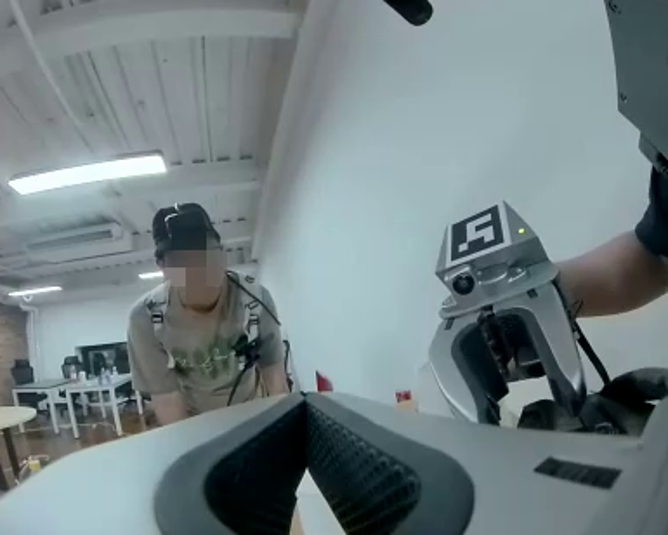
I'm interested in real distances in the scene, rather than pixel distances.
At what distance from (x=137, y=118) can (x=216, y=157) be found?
95.2cm

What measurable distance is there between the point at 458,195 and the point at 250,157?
2.59 m

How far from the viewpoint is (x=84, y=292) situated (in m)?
3.67

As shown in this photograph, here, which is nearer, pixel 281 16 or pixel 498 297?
pixel 498 297

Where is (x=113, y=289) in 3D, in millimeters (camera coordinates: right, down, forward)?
(-4079, 449, 3914)

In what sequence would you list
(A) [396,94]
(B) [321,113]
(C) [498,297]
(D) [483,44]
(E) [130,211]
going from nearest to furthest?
(C) [498,297], (D) [483,44], (A) [396,94], (B) [321,113], (E) [130,211]

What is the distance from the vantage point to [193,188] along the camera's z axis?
8.162 feet

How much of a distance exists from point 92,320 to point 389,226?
554.7 cm

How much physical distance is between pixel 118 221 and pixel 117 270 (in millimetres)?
1523

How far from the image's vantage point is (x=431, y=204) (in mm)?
846

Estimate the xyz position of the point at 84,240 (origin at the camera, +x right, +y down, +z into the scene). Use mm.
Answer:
(-3365, -338, 2634)

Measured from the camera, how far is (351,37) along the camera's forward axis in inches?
40.10

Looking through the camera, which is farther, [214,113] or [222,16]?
[214,113]

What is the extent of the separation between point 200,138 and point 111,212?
1836 mm

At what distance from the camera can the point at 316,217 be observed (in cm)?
176.5

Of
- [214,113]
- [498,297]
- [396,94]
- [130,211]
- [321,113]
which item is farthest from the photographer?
[130,211]

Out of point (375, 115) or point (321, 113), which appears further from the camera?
point (321, 113)

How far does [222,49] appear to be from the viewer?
1408mm

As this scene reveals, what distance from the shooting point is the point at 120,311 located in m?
3.93

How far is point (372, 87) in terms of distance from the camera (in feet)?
3.25

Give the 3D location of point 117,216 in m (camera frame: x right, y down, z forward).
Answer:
(-2.957, -0.690, 2.857)

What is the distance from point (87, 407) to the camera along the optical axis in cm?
332.4

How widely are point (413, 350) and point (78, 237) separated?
414.2 centimetres
